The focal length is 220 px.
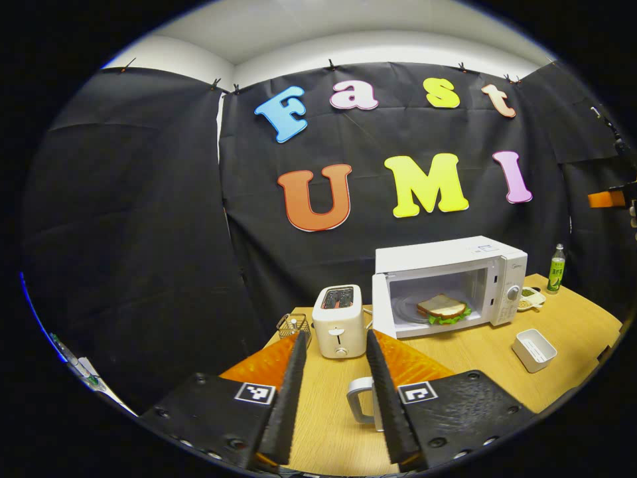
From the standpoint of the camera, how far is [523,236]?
0.659 m

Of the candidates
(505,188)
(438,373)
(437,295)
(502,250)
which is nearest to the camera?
(438,373)

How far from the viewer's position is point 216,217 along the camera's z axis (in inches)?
30.72

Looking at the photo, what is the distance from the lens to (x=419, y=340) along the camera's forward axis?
456mm

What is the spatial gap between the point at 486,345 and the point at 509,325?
12.6 centimetres

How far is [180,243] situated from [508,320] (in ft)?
3.541

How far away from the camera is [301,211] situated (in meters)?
0.834

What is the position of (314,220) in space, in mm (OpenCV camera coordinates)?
(-15, -84, 832)

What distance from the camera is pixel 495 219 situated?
0.683m

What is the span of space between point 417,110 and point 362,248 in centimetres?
76.9

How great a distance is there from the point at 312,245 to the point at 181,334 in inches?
25.81

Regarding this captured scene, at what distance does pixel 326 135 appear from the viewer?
2.635ft

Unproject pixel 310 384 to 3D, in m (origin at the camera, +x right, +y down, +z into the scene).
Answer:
(-0.029, 0.371, 0.373)

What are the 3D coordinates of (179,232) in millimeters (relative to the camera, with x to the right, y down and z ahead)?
(-503, -27, 647)

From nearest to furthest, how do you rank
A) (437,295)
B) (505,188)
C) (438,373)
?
(438,373) < (437,295) < (505,188)

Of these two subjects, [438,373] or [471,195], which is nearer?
[438,373]

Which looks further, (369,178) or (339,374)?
(369,178)

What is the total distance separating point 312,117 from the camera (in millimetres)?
797

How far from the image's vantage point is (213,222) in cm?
76.7

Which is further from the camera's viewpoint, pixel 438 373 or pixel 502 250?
pixel 502 250

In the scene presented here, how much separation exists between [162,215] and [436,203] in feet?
3.447

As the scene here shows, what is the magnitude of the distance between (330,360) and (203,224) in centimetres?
68.1

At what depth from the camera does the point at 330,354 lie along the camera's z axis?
1.471ft
